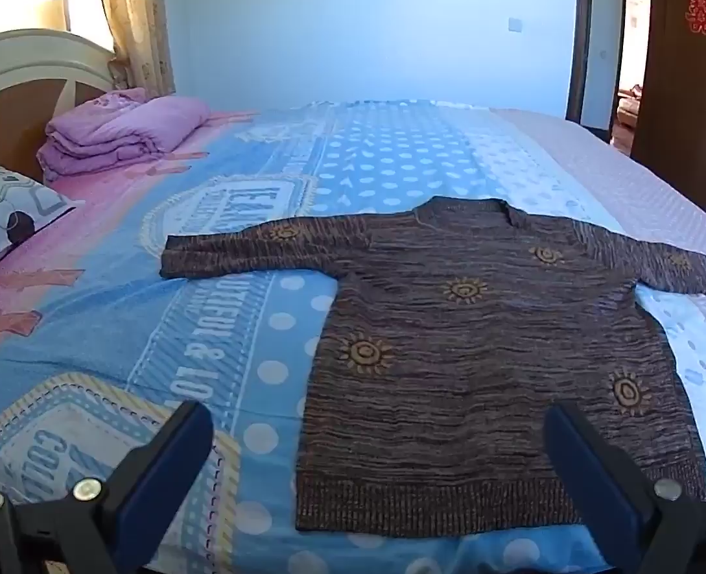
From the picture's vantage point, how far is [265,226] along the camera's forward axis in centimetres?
60.6

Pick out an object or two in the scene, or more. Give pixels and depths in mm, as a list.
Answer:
- folded pink quilt [120, 127]: 968 mm
- bed [231, 341]: 405 mm
- brown knit sweater [483, 355]: 371 mm

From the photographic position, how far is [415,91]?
7.276 ft

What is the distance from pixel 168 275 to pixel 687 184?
294.4 cm

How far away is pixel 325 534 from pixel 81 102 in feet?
5.133

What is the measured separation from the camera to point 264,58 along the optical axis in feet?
6.919

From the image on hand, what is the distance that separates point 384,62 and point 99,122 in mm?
1720

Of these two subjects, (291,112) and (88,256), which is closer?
(88,256)

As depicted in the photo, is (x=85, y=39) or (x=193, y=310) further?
(x=85, y=39)

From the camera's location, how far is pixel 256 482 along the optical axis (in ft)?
0.926

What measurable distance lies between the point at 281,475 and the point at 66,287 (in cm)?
44.7

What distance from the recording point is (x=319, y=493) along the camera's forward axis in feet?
0.903

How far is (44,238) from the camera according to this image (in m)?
0.619

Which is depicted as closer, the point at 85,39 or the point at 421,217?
the point at 421,217

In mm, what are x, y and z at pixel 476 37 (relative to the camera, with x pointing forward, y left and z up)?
(2002, -741, 1538)

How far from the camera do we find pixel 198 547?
238mm

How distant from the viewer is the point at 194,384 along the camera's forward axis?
0.355 m

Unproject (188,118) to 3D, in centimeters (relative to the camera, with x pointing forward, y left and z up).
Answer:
(120.0, 57.5, 58.1)
